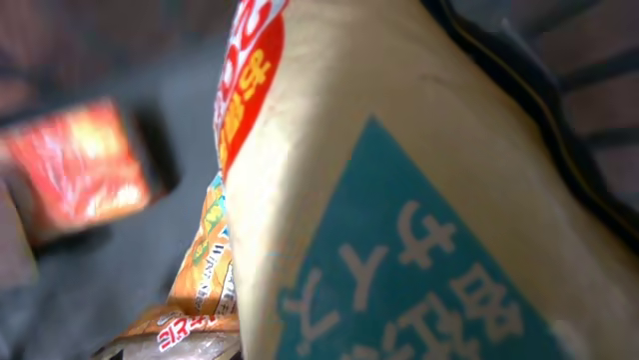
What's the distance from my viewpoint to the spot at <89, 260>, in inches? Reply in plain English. The distance from the camera to the spot at <89, 260> is 7.2 in.
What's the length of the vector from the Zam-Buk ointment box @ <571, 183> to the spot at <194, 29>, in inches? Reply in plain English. This image doesn't seem to have a Zam-Buk ointment box in it.
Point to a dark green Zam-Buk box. I can't answer that: there isn't a dark green Zam-Buk box in the photo.
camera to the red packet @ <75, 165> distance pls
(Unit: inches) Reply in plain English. The distance from the camera to the red packet @ <75, 165> is 6.1 in.
